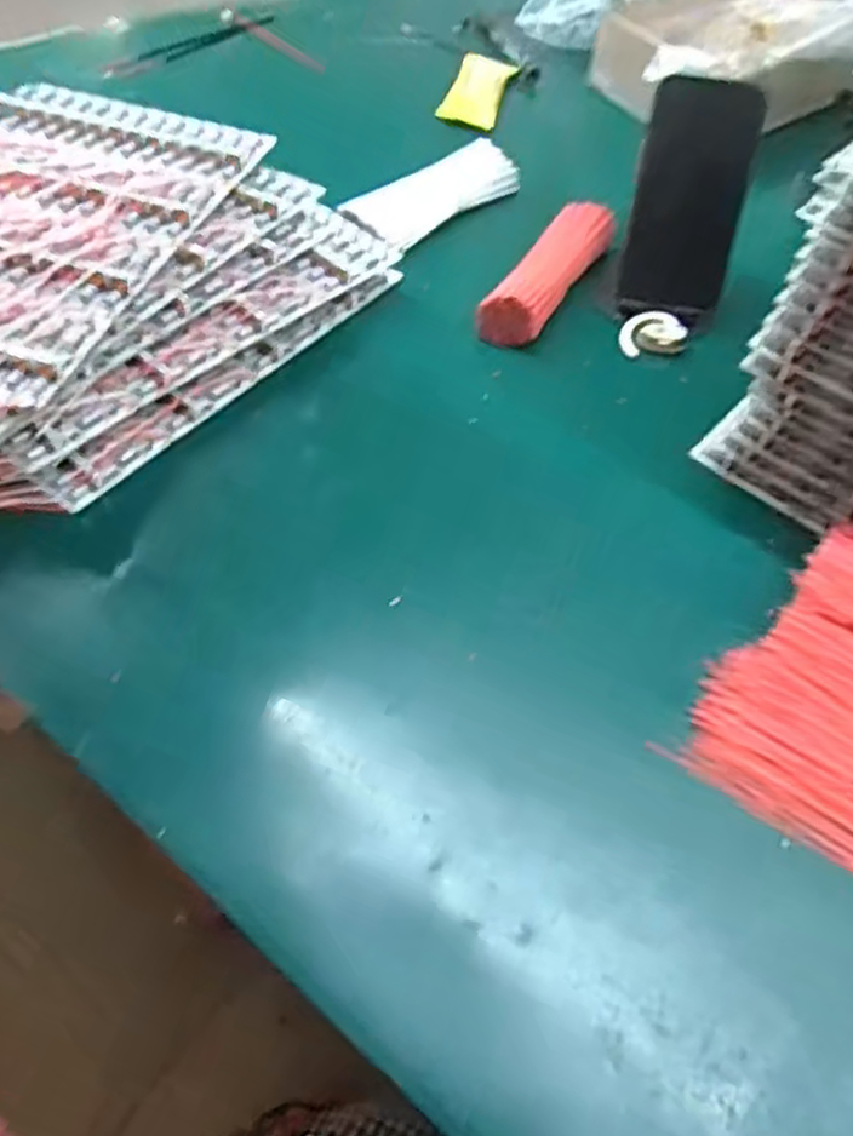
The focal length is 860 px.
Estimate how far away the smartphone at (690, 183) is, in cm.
59.3
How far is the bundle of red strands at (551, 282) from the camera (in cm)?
63.1
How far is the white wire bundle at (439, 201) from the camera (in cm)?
68.4
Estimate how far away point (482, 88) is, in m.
0.777
